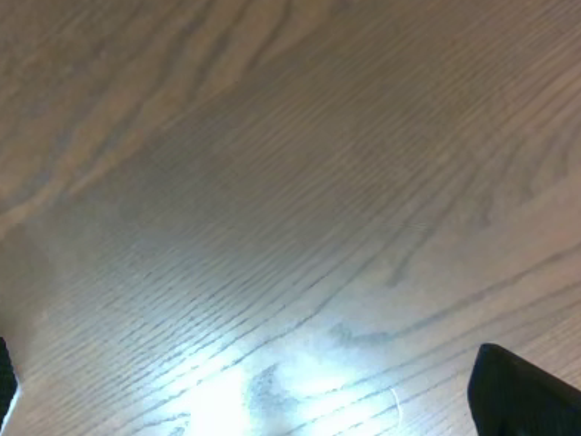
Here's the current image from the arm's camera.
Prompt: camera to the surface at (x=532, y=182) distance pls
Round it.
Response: 35 cm

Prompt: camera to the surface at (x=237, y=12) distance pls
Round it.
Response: 30 cm

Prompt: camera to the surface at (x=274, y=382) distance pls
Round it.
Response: 35 cm

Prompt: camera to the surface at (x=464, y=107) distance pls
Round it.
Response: 33 cm

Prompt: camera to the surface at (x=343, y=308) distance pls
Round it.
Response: 35 cm

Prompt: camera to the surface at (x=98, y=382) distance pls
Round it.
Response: 33 cm

